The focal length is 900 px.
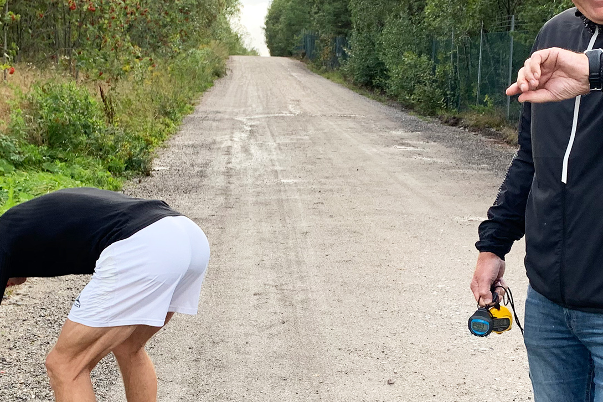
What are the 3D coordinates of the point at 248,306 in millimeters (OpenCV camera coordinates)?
(-382, 761, 6412)

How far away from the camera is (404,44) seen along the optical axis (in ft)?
90.2

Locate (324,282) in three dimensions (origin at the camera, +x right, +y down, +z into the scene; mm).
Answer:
(179, 641, 7013)

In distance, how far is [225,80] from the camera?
121 feet

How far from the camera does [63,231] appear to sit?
3343 millimetres

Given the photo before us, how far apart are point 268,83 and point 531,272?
33.0 meters

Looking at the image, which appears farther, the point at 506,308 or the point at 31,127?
the point at 31,127

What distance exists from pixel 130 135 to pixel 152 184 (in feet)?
8.56

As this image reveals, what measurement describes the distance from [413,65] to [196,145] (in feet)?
35.1

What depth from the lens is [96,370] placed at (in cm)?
523

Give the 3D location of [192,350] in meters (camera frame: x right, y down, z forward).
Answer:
(-0.67, 0.93, 5.51)

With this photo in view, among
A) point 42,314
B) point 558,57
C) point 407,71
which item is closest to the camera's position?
point 558,57

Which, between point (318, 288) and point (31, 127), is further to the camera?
point (31, 127)

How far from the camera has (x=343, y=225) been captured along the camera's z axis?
9185 millimetres

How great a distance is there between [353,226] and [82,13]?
38.1ft

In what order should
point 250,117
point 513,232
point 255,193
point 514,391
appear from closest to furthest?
point 513,232 → point 514,391 → point 255,193 → point 250,117

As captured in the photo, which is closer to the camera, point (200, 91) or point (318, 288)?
point (318, 288)

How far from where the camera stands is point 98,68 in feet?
55.6

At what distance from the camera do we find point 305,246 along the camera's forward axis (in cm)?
821

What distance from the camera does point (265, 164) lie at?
1363cm

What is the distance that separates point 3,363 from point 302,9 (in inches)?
2222

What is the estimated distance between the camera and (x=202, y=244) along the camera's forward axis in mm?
3571

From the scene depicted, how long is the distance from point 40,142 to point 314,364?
8312 millimetres
